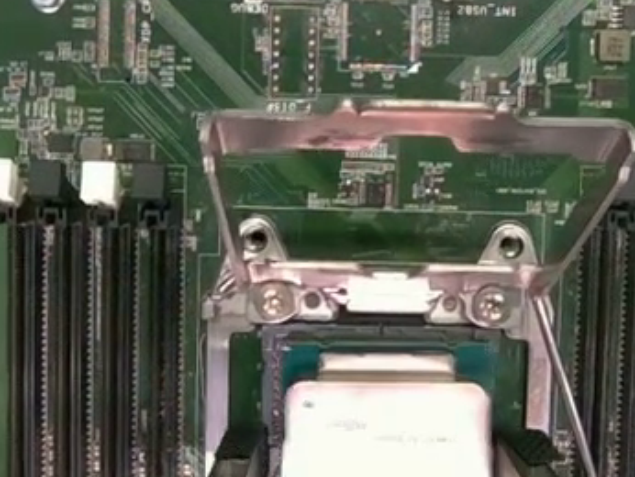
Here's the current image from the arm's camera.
Looking at this photo, what's the depth of pixel column 270, row 371? (in m) A rough figure will do. Just the number.
=> 0.16
How far is pixel column 270, row 371 from pixel column 490, row 215? (in m) A rough figure will do. Just the number.
=> 0.06
Estimate how far from the lens pixel column 624, row 211 is. (in m) A rough figure will do. Just the number.
=> 0.16
How far would I have to move to get from pixel column 406, row 463 to pixel column 624, row 211 in a straight line? (in m) A rough figure will do. Just the number.
=> 0.07
What's the distance from my viewpoint to pixel column 406, row 463? (in m) A rough figure will do. Just the number.
=> 0.15
Please report the distance between the lens and pixel column 511, row 211. (in m) A rough figure will do. Just the number.
=> 0.16
distance from camera to pixel column 323, row 224? (in m) A rough figure will do. Just the number.
=> 0.16
Find the depth of pixel column 490, row 215. (in m) A rough figure will do. Just the number.
=> 0.16
